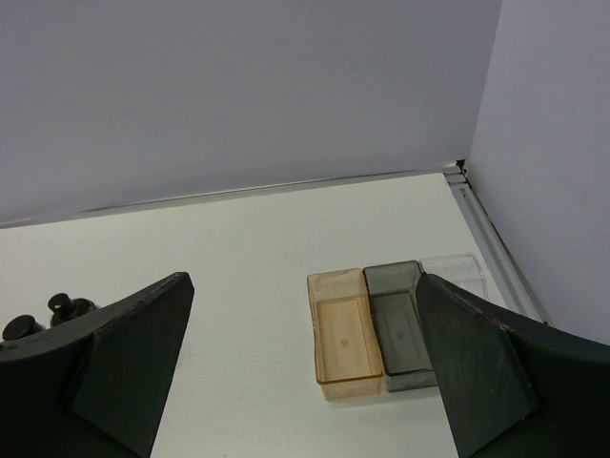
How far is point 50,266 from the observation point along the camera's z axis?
0.708 metres

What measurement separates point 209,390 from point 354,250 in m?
0.311

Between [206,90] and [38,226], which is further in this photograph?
[38,226]

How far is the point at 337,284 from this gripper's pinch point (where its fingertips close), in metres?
0.413

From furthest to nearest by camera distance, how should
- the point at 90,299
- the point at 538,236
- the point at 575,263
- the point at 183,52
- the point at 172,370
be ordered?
the point at 90,299, the point at 183,52, the point at 538,236, the point at 575,263, the point at 172,370

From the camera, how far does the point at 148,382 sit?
0.111m

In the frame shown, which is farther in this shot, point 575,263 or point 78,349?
point 575,263

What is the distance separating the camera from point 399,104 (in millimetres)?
685

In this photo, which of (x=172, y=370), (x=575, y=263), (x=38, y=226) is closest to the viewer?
(x=172, y=370)

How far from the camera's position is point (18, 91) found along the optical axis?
63.4 cm

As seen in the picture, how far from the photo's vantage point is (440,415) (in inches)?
17.72

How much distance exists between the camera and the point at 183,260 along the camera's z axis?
2.217ft

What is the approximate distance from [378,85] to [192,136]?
1.175 feet

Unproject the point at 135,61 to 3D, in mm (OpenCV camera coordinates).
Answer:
(-270, -270, 605)

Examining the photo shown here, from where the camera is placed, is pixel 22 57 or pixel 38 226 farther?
pixel 38 226

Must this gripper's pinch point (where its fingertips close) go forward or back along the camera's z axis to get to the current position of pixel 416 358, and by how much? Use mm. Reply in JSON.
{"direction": "forward", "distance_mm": 346}

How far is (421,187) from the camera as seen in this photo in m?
0.726

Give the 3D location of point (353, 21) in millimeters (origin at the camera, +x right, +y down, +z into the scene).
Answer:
(80, -318, 575)

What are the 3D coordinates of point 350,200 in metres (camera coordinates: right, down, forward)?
(0.094, -0.051, 0.725)

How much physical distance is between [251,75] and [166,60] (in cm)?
13.8

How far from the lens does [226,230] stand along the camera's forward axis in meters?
0.714

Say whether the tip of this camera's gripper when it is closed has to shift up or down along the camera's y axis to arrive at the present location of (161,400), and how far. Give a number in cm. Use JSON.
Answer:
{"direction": "down", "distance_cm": 3.5}

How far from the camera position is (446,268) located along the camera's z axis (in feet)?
1.933

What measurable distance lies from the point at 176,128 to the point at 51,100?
21.2 centimetres

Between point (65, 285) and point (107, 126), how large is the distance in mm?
300

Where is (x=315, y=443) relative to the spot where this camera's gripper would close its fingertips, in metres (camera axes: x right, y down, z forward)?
(0.016, 0.238, 0.298)

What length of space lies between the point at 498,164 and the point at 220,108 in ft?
1.647
